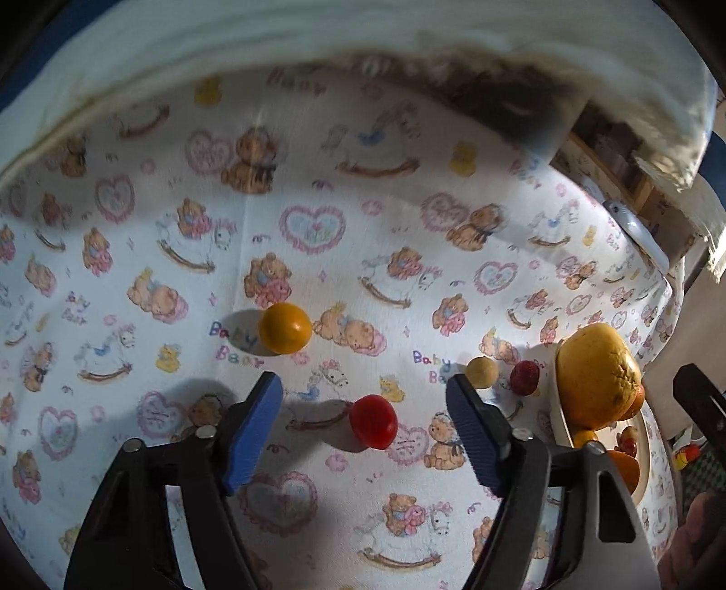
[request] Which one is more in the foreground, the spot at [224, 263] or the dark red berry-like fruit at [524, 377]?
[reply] the spot at [224, 263]
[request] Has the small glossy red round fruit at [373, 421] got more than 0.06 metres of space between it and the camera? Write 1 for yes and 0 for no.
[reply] 1
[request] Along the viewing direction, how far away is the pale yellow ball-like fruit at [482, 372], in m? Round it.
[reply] around 0.17 metres
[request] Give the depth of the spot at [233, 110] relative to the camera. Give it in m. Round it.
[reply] around 0.10 metres
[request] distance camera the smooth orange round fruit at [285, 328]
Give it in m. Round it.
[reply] around 0.14 metres
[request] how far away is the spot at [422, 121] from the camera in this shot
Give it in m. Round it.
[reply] around 0.11 metres
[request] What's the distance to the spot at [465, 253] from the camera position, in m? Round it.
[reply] around 0.17 metres
